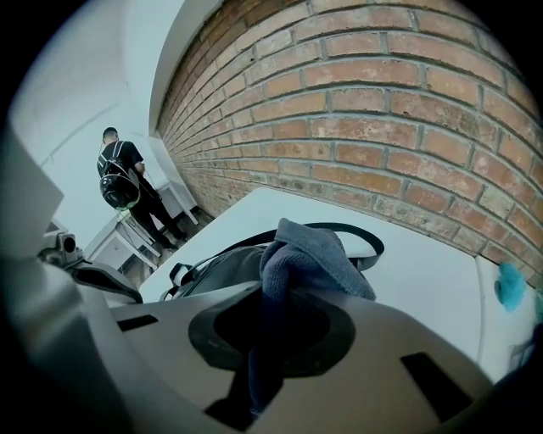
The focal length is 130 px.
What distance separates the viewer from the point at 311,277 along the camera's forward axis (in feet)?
0.308

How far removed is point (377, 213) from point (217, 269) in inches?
15.46

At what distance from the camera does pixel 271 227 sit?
355 millimetres

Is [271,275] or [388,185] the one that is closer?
[271,275]

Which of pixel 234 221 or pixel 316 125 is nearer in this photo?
pixel 316 125

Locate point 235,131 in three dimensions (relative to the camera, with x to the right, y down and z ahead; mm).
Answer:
(-148, -341, 441)

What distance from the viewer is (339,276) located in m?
0.091

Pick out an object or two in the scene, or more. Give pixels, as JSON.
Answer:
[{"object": "cloth", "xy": [310, 254]}]

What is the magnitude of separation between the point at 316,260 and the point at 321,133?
30.4cm

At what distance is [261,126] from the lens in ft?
1.172

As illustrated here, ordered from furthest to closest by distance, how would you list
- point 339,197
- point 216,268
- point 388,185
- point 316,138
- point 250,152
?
1. point 250,152
2. point 339,197
3. point 316,138
4. point 388,185
5. point 216,268

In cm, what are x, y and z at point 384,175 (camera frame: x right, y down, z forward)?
(25.3, -9.5, 22.7)

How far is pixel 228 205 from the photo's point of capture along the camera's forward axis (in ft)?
3.280

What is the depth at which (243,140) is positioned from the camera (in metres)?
0.444

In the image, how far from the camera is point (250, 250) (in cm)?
18.2

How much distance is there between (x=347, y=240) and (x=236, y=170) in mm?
569

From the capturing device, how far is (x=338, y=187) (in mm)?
328

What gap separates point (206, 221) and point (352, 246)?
6.290ft
